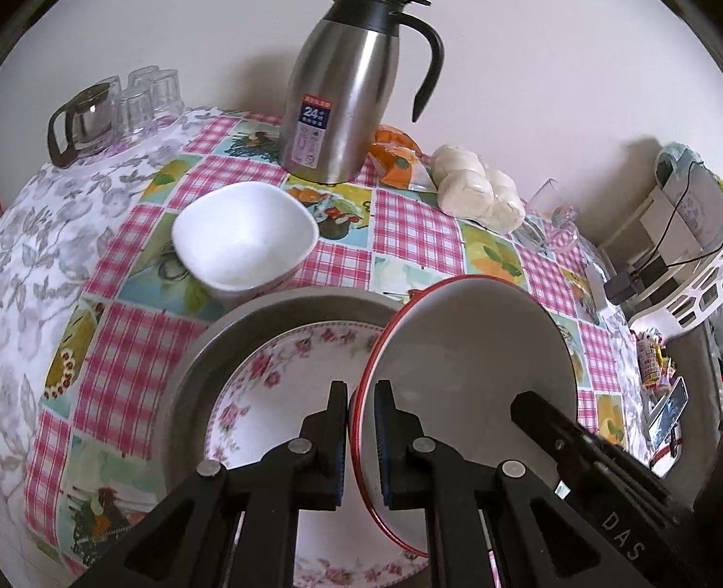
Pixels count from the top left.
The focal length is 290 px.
**Looking at this photo, is the floral plate at (269,383) or the point at (493,393) farther from where the picture was taken? Format: JSON**
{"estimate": "floral plate at (269,383)"}

**What distance is the steel thermos jug at (346,87) from the camera at? In inches, please. Format: JSON**
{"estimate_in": 10.4}

**Let me know the depth of the point at (292,238). In inches, please. Format: JSON**
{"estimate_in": 10.1}

**how far is the grey metal dish at (208,340) from the white squarish bowl at (243,237) in real life
In inches, please. Format: JSON**
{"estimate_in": 5.9}

**From this vantage point, how far off is the white squarish bowl at (243,237)? In inches, please. Format: JSON**
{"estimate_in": 10.9}

**Checking: how far is the point at (203,319) from my camera right now? In inches, please. Format: JSON**
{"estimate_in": 8.9}

**How much extra depth does the point at (520,210) have over the point at (552,366)? In inches, please. Format: JSON**
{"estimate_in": 10.4}

